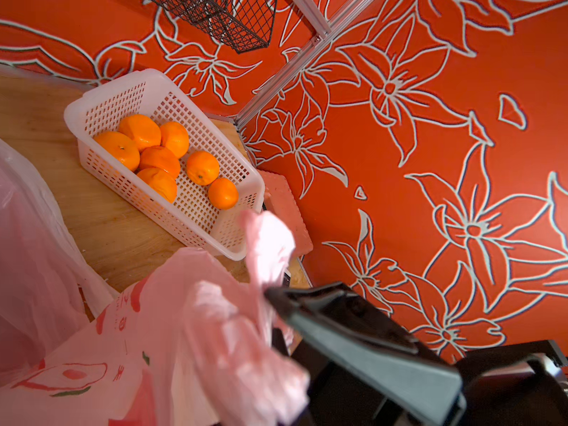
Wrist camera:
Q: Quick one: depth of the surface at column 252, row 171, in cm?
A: 60.7
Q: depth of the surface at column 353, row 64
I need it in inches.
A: 27.9
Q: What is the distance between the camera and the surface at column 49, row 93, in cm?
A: 38.4
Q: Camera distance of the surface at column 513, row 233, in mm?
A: 607
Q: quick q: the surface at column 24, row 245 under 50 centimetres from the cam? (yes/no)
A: yes
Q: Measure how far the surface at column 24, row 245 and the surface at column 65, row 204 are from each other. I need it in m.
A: 0.094
